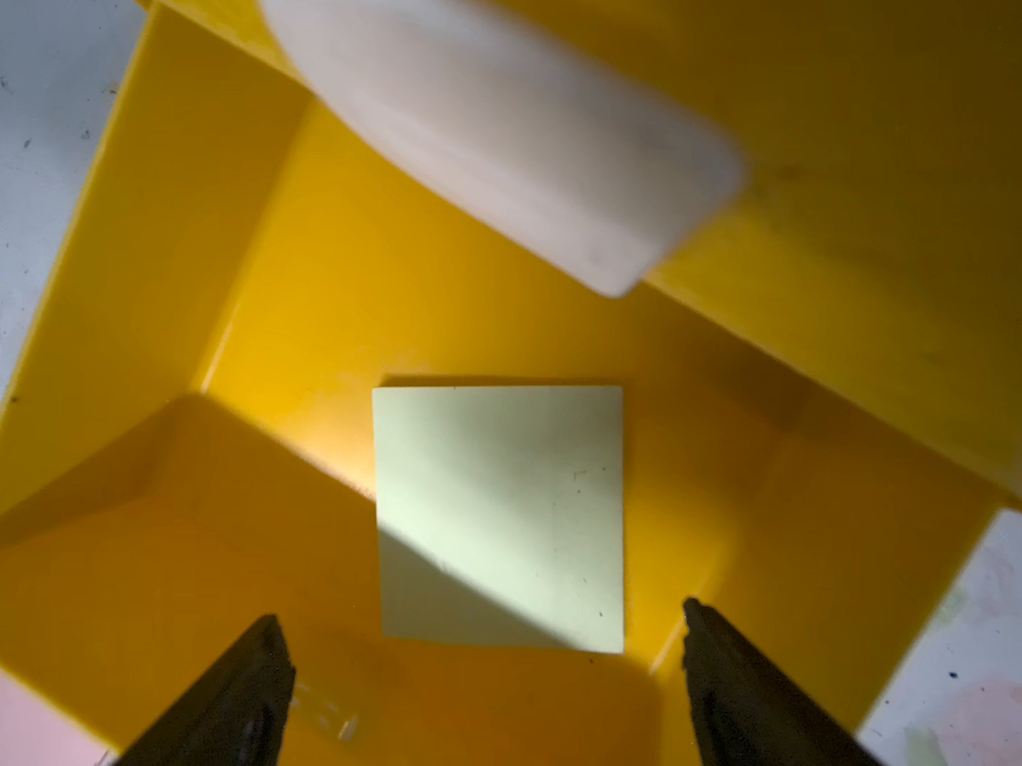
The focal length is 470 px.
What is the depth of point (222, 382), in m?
0.16
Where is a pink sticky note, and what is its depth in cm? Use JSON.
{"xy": [9, 732], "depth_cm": 25.8}
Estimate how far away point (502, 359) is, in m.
0.14
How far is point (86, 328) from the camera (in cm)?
11.9
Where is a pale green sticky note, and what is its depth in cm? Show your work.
Location: (497, 462)
Edges: (497, 386), (499, 645)
Size in the image = sqrt((499 - 497)**2 + (645 - 386)**2) = 259 px
True size ~ 7.6 cm
Depth = focal length * true size / size in the image = 470 * 7.6 / 259 = 13.8 cm
